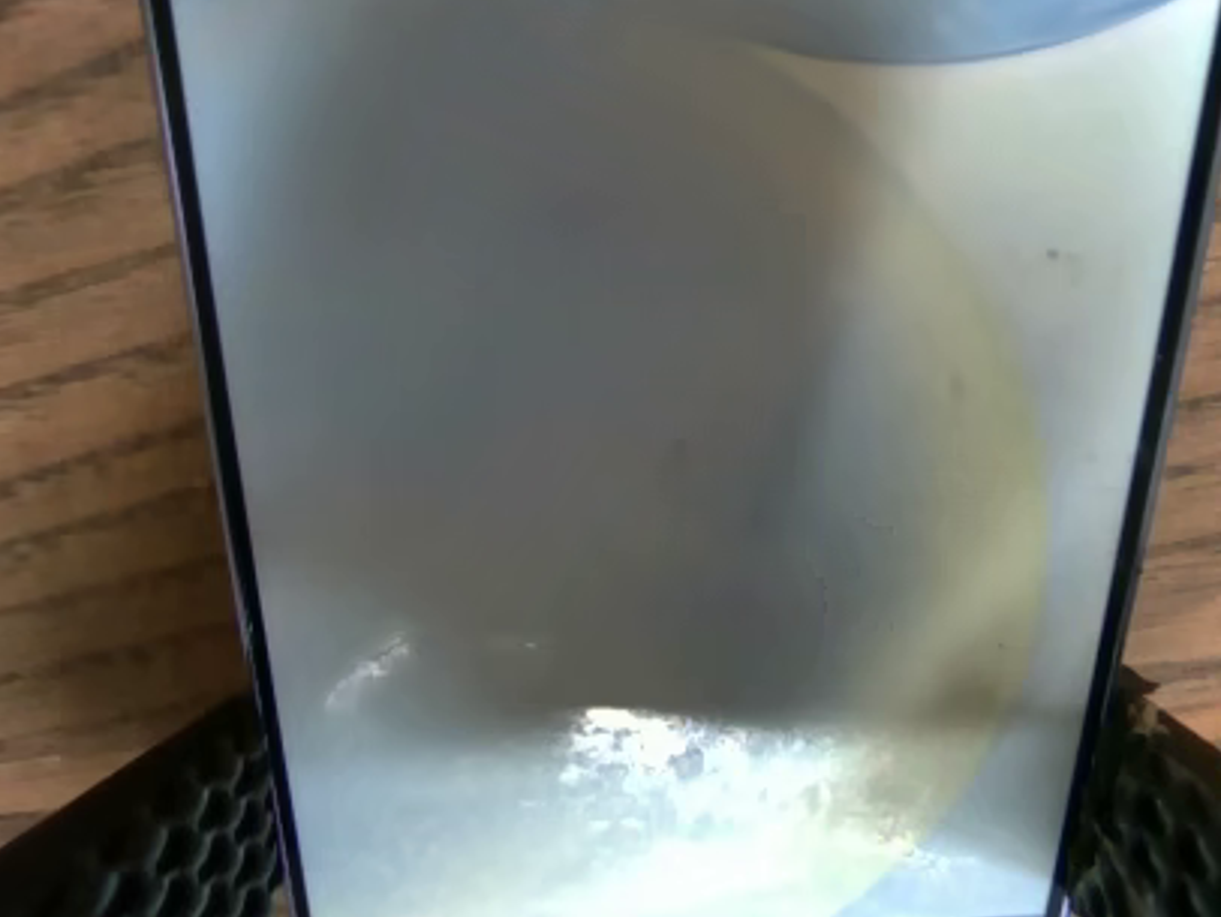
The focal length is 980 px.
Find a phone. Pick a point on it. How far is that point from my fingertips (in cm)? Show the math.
Where the fingertips would meet: at (630, 750), depth ≈ 9.5 cm
Phone: at (693, 160), depth ≈ 6.8 cm
Ahead = object depth - fingertip depth = 6.8 - 9.5 = -2.7 cm
Right of the fingertips ≈ 0.5 cm
Down from the fingertips ≈ -5.1 cm
Straight-line distance = sqrt(ahead^2 + right^2 + down^2) = sqrt((-2.7)^2 + 0.5^2 + (-5.1)^2) = 5.8 cm
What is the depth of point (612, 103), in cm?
6.7
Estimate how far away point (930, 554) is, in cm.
7.8
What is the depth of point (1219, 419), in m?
0.085
